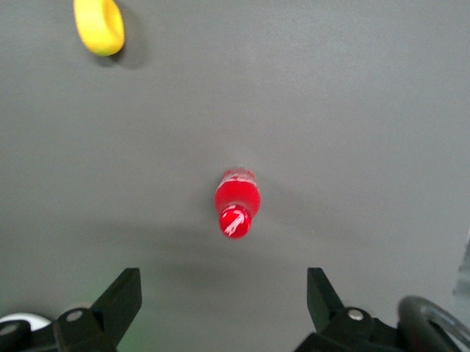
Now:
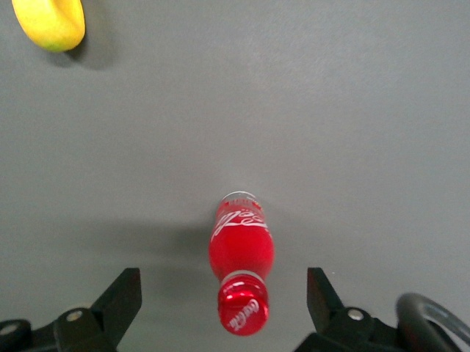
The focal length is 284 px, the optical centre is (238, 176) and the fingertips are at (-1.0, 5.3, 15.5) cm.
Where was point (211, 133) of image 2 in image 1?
[218, 119]
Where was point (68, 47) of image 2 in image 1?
[112, 52]
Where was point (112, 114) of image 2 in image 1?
[142, 103]
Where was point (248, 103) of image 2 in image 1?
[247, 96]
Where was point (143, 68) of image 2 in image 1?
[166, 68]
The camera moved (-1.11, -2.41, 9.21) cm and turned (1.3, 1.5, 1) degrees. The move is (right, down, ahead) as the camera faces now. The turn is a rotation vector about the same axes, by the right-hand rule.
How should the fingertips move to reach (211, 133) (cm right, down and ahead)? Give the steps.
Match in image 1: (218, 119)
Lens distortion: small
With the camera's turn undone = (218, 119) rotated by (-1.3, -1.5, -1) degrees = (210, 126)
Parallax in y = 126 - 133 = -7 px, too small to triangulate
Depth: about 31.2 cm
Right of the camera = (x - centre x) * depth / focal length = (211 - 238) * 31.2 / 284 = -3.0 cm
Down from the camera = (y - centre y) * depth / focal length = (133 - 176) * 31.2 / 284 = -4.7 cm
Offset = (right, down, depth) - fingertips = (-3.0, -4.7, 31.2) - (-1.0, 5.3, 15.5) = (-2.0, -10.0, 15.7) cm
Between the fingers? no
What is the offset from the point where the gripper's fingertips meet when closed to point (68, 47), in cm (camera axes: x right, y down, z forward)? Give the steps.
Match in image 1: (112, 52)
Lens distortion: small
With the camera's turn undone = (112, 52) rotated by (-1.3, -1.5, -1) degrees = (102, 60)
Parallax in x = 102 - 68 = 34 px
Pixels from centre = 102 - 238 = -136 px
Depth = (focal length * move right - pixels from centre * move ahead) / parallax = (284 * (-1.11) - (-136) * 9.21) / 34 = (-315.24 - (-1252.56)) / 34 = 937.32 / 34 = 27.6 cm
Right of the camera: about -16.8 cm
Down from the camera: about -12.7 cm
Offset = (right, down, depth) - fingertips = (-16.8, -12.7, 27.6) - (-1.0, 5.3, 15.5) = (-15.8, -18.0, 12.1) cm
Between the fingers? no
